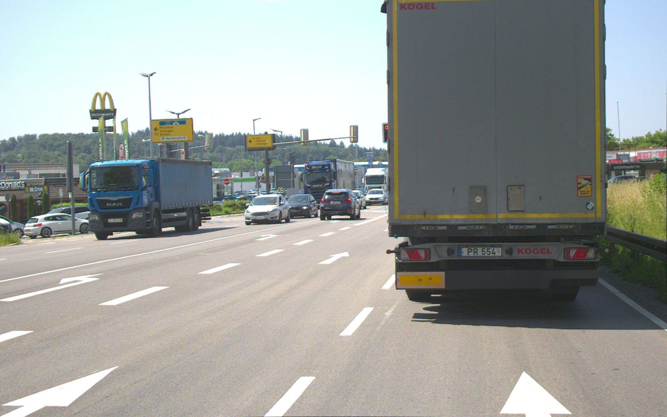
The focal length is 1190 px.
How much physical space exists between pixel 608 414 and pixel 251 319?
7059mm

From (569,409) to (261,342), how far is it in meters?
4.56

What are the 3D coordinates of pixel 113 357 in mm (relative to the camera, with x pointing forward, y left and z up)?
(11411, 2093, -1453)

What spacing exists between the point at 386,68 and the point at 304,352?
3.79m

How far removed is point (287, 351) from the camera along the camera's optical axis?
11.6m

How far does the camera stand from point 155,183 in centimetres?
4617

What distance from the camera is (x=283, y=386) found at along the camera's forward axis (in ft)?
30.7

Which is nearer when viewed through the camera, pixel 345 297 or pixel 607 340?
pixel 607 340

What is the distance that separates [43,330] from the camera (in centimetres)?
1348

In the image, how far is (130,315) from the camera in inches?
594

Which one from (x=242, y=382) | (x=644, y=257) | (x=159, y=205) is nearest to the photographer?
(x=242, y=382)

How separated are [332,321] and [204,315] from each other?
1.88 m

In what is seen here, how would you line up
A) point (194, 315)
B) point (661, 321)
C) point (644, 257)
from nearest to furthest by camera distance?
point (661, 321) → point (194, 315) → point (644, 257)

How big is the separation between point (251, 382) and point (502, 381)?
204 centimetres

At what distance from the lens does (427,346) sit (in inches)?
471

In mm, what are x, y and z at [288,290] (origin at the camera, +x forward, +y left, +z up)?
(18648, 672, -1346)

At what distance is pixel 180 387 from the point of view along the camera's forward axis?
370 inches

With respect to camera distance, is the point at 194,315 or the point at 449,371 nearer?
the point at 449,371

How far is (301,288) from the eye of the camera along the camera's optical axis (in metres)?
19.1

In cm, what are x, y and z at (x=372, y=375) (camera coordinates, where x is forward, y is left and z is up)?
(1012, -35, -144)

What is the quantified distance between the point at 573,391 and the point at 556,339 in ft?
11.5

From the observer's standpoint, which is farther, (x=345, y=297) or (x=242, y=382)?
(x=345, y=297)

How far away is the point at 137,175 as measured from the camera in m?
47.9
